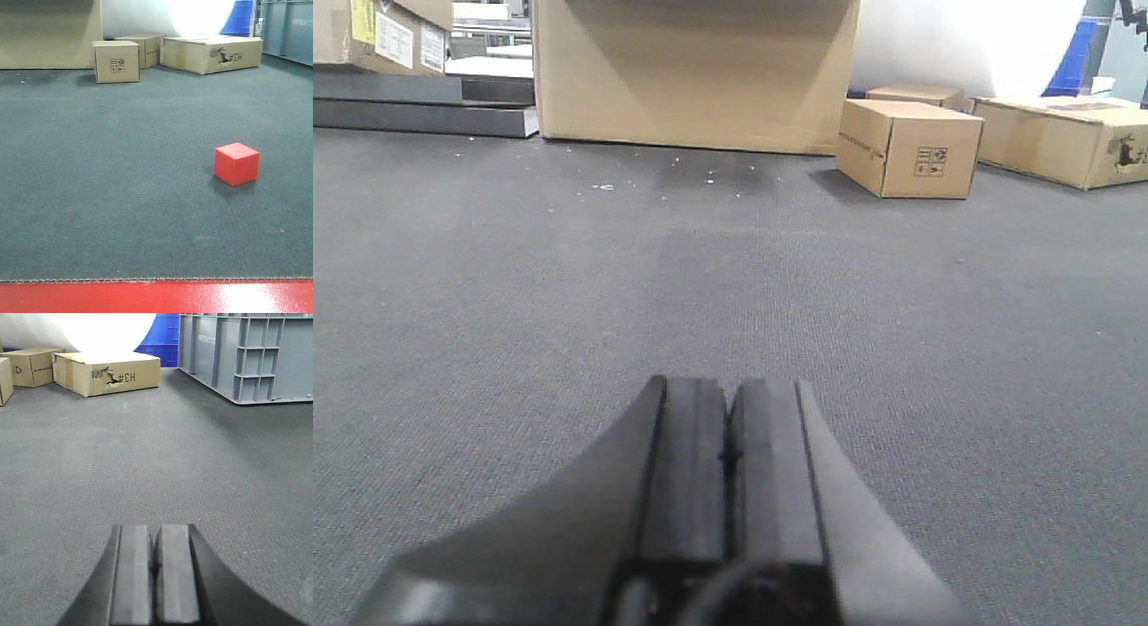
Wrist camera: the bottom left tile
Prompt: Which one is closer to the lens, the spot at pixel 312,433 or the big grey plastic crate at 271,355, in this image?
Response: That's the spot at pixel 312,433.

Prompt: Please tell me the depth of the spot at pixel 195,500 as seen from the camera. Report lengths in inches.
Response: It's 16.2 inches away.

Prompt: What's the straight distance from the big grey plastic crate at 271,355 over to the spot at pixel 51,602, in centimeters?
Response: Straight line: 68.6 centimeters.

